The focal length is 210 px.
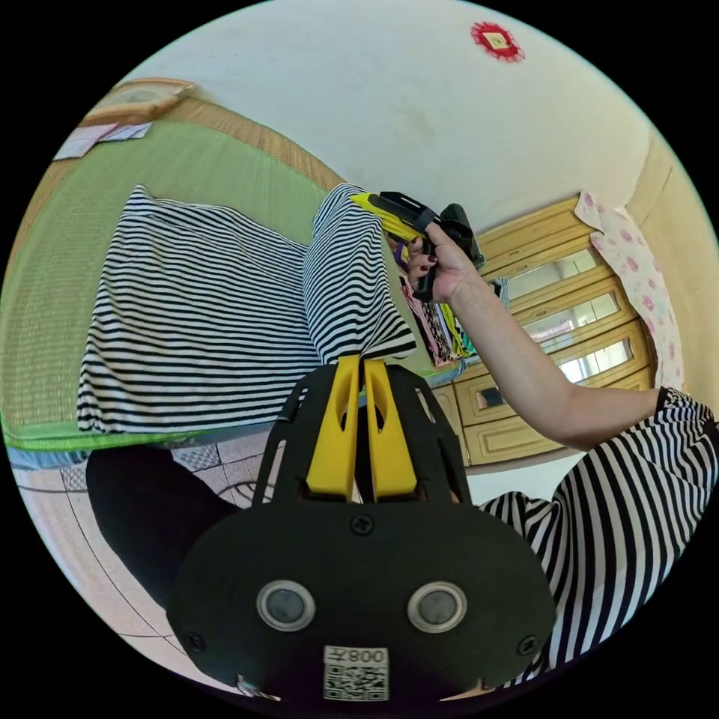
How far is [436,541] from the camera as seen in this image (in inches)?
1.65

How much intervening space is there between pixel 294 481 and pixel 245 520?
21 mm

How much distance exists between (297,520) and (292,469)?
0.021 metres

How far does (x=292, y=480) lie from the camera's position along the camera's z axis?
6.3cm

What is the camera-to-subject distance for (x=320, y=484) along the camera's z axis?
6.3 cm

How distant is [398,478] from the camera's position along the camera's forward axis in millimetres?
64

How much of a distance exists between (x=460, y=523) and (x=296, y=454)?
0.192 feet

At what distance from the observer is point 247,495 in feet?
2.628

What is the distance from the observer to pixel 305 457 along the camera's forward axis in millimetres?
71

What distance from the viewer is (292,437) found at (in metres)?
0.077

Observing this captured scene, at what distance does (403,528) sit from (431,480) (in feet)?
0.070

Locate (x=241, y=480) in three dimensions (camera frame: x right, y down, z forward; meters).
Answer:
(-0.568, 0.536, 0.812)

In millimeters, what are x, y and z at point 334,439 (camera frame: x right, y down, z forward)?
(-11, 28, 78)

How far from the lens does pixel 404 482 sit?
0.206ft

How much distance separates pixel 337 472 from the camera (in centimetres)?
6.6

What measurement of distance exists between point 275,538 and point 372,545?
0.026 metres

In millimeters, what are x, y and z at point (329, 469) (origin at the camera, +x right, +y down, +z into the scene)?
(-11, 36, 67)
